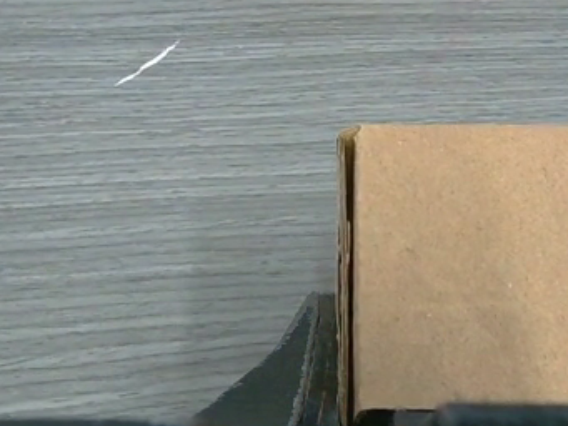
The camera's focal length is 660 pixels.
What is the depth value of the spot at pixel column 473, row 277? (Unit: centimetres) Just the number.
8.9

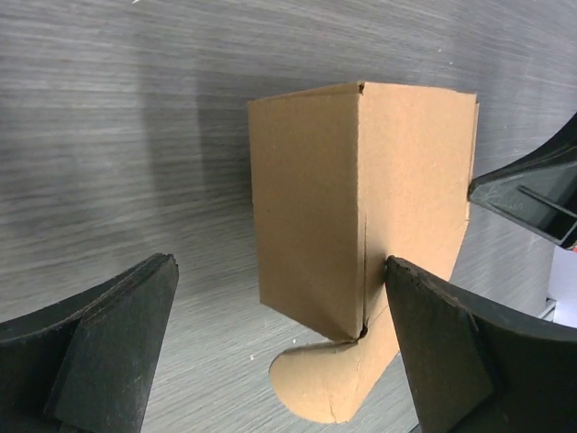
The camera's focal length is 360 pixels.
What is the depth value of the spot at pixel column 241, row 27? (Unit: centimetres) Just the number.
18.2

